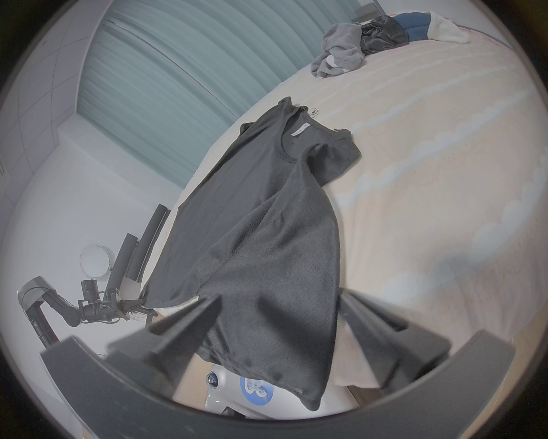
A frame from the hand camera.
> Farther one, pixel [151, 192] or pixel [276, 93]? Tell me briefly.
Pixel [151, 192] sits farther back.
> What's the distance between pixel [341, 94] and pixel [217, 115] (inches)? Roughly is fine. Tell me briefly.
Straight line: 67 in.
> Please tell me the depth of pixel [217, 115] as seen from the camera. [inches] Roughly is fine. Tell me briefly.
Approximately 55 in.
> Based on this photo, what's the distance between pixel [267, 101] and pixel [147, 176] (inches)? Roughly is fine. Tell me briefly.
Roughly 92 in.
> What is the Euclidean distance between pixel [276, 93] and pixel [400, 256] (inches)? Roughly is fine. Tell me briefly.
It's about 36 in.
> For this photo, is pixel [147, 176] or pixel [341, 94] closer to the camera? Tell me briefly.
That's pixel [341, 94].
